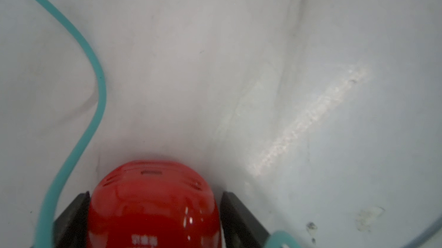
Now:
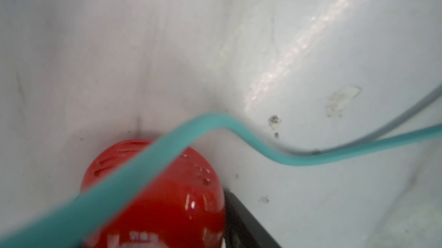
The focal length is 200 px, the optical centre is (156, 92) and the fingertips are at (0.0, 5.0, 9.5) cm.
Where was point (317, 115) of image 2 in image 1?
[348, 228]
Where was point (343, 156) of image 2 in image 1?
out of view
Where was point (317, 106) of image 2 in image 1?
[347, 219]
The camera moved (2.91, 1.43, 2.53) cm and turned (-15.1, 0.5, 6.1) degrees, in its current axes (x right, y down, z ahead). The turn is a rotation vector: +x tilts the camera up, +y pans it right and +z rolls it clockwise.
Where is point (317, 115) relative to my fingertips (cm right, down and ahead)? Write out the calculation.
In image 1: (348, 228)
Lens distortion: small, but non-square pixels can throw off triangulation
Depth by eye: about 7.8 cm
Right of the camera = (x - centre x) * depth / focal length = (317 - 156) * 7.8 / 200 = 6.3 cm
Down from the camera = (y - centre y) * depth / focal length = (115 - 92) * 7.8 / 200 = 0.9 cm
Offset = (right, down, depth) - fingertips = (6.3, 0.9, 7.8) - (0.0, 5.0, 9.5) = (6.3, -4.1, -1.7) cm
If I closed now, would that point be between the fingertips? no
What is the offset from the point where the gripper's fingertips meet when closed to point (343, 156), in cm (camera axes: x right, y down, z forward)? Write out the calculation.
In image 1: out of view, so can't triangulate
Depth by eye: about 8.1 cm
Right of the camera: about 7.6 cm
Down from the camera: about 2.4 cm
Offset = (right, down, depth) - fingertips = (7.6, 2.4, 8.1) - (0.0, 5.0, 9.5) = (7.6, -2.6, -1.4) cm
If I closed now, would that point be between the fingertips? no
